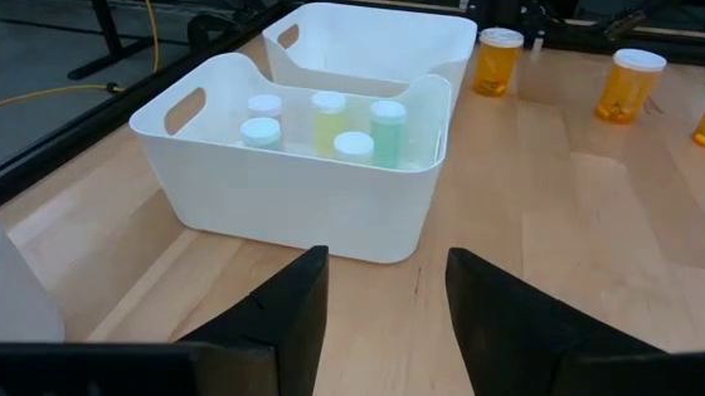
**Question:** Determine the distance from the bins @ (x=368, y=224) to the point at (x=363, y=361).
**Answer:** 7.6 centimetres

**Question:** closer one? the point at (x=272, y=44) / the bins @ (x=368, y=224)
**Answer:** the bins @ (x=368, y=224)

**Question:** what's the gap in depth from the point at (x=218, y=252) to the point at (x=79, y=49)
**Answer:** 230.0 centimetres

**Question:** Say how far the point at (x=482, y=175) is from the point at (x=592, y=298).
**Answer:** 13.4 centimetres

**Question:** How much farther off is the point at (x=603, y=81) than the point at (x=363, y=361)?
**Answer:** 30.5 centimetres

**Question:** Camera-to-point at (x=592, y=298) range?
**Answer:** 25.2 centimetres

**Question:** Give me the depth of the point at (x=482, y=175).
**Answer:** 35.2 centimetres

